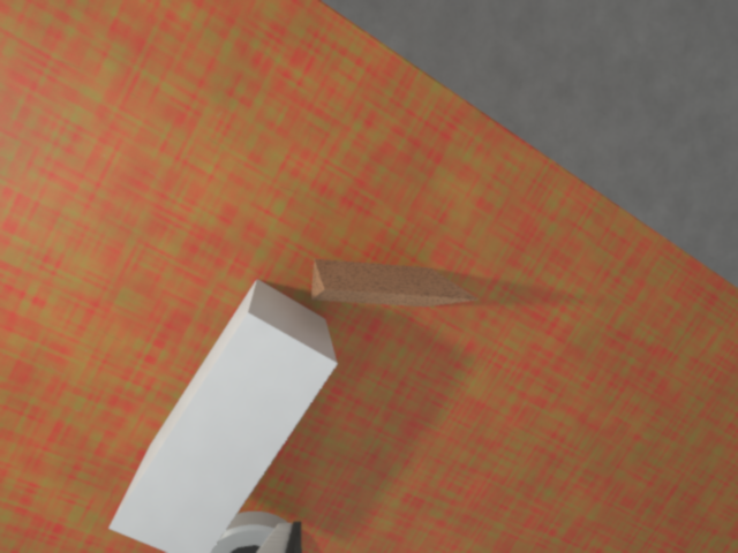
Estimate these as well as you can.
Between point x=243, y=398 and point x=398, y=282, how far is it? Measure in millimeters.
124 millimetres
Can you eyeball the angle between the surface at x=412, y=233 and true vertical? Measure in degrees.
90 deg
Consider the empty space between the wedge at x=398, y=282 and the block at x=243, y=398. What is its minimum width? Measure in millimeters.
8 millimetres
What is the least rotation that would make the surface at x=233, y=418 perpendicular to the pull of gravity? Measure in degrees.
0 deg
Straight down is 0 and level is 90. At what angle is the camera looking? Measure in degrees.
15 deg
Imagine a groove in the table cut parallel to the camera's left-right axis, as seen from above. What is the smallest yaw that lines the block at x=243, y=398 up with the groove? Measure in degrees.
56 deg
